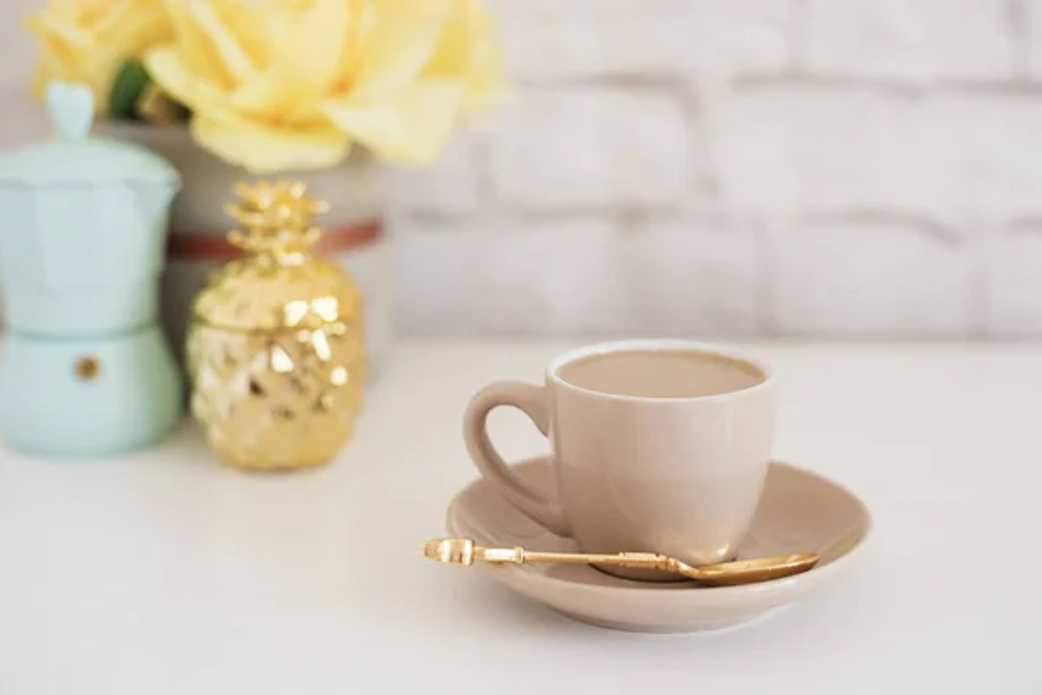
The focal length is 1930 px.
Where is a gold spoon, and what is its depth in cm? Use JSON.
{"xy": [626, 560], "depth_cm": 64.1}
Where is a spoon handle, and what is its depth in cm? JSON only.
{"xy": [575, 558], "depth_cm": 63.9}
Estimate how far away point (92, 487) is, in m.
0.781
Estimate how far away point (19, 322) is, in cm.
81.7
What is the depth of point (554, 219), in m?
1.025
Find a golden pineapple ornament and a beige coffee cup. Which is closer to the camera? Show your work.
Golden pineapple ornament: pixel (278, 341), depth ≈ 78.0 cm
Beige coffee cup: pixel (641, 449), depth ≈ 63.8 cm
Compare the depths: 63.8 < 78.0
Answer: beige coffee cup
